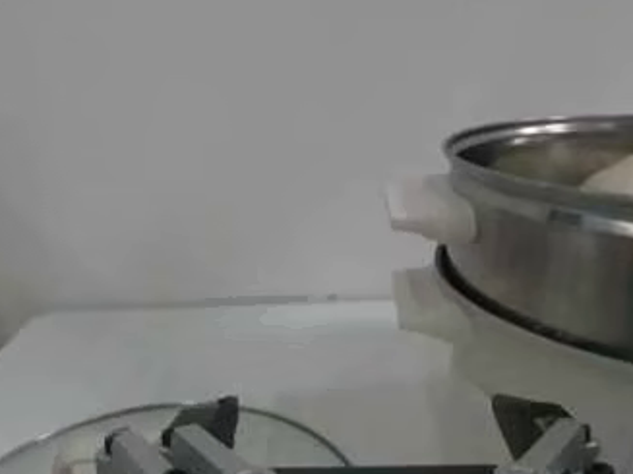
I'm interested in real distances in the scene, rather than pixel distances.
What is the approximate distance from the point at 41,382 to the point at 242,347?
18.2 cm

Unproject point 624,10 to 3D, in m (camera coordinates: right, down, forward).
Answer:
(0.303, -0.222, 0.621)

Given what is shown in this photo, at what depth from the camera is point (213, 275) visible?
0.713 meters

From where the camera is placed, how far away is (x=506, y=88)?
25.43 inches

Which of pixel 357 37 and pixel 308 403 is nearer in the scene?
pixel 308 403

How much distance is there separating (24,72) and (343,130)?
328 mm

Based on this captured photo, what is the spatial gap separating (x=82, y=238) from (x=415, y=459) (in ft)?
1.454

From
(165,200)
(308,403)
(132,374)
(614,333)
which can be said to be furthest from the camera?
(165,200)

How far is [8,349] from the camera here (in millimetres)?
634

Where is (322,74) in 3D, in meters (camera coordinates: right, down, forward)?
(0.006, -0.163, 0.646)

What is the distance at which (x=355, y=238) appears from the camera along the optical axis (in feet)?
2.290

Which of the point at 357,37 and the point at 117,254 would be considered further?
the point at 117,254

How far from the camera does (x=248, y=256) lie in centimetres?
70.6

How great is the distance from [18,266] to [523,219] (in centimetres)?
59.7

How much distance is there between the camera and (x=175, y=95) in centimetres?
65.6

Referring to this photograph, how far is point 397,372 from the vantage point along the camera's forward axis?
1.841 ft

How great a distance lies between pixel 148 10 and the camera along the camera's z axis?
0.631m

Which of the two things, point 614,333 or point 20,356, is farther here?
point 20,356

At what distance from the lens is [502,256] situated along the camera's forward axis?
0.316 meters

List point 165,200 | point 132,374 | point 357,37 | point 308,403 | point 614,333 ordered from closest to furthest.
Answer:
point 614,333
point 308,403
point 132,374
point 357,37
point 165,200

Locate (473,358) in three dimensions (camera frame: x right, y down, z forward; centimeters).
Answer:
(8.8, 6.9, 35.3)

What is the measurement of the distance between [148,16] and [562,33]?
0.409 metres

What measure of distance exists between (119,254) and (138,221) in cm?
4.5
